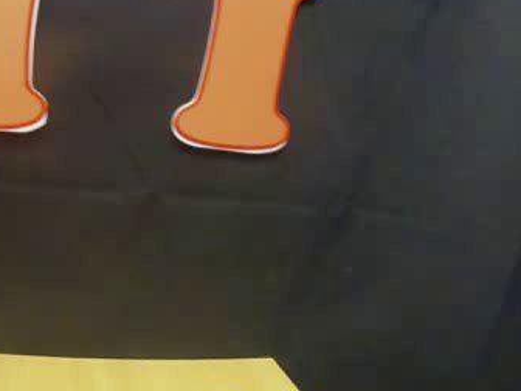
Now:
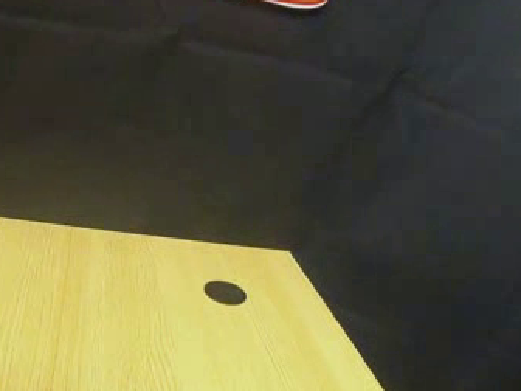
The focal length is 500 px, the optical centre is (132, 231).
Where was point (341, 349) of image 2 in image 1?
out of view
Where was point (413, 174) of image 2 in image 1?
[376, 276]
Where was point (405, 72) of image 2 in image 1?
[360, 189]
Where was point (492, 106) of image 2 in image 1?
[441, 207]
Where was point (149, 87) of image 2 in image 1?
[135, 235]
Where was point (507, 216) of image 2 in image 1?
[465, 302]
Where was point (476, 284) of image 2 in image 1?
[444, 364]
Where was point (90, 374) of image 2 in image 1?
out of view
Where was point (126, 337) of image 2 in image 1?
out of view
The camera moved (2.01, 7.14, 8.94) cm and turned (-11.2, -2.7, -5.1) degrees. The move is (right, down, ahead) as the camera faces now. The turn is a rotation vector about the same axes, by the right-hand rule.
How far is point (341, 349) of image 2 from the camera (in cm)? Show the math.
In image 1: out of view, so can't triangulate
Depth ≈ 51.9 cm
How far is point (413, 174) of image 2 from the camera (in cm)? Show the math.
In image 1: (376, 276)
Lens distortion: too large to triangulate
Depth ≈ 67.0 cm
